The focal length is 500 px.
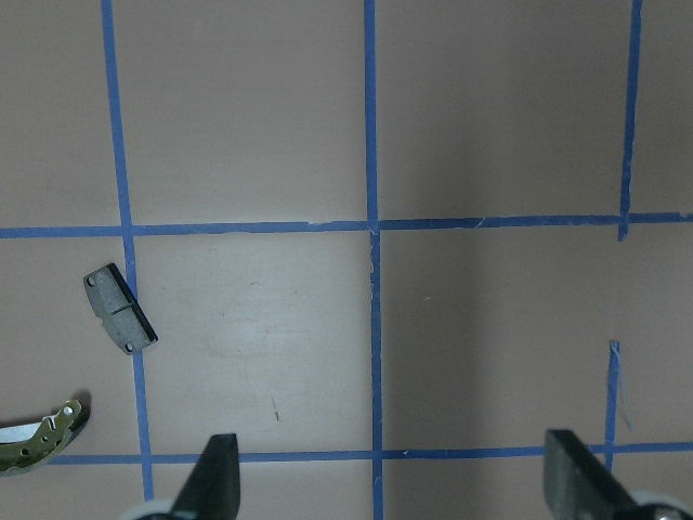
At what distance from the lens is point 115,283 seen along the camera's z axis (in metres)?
0.487

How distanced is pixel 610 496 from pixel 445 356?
1.320ft

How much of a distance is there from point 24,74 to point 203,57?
169 millimetres

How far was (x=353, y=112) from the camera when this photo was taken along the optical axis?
0.473 metres

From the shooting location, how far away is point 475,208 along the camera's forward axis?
0.486 metres

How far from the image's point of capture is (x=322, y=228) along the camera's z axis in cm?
48.9

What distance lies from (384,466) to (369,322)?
156 mm

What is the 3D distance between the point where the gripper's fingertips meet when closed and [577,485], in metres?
0.057

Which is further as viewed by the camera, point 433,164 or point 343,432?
point 343,432

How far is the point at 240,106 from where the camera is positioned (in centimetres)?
47.2

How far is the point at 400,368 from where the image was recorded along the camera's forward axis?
1.674 ft

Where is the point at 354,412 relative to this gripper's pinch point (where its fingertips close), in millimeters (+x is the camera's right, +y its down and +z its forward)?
(-7, 97, 357)

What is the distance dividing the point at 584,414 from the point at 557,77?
13.24 inches

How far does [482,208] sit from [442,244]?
5.1cm

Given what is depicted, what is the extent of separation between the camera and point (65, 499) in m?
0.532

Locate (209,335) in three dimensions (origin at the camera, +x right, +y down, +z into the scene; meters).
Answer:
(-0.141, 0.074, 0.505)

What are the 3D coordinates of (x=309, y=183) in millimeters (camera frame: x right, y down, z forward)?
(-39, -75, 483)

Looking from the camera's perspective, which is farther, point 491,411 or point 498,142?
point 491,411

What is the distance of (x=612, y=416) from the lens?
518 millimetres

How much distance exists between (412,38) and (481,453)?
1.370 ft

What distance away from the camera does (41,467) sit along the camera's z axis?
526 mm

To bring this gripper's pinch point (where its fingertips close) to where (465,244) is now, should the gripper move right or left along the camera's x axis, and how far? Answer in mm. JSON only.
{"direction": "right", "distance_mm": 101}

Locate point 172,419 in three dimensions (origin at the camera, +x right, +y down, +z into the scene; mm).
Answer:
(-182, 163, 518)

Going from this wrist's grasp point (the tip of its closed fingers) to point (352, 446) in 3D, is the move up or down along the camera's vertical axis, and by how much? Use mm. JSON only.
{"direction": "down", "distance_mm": 135}
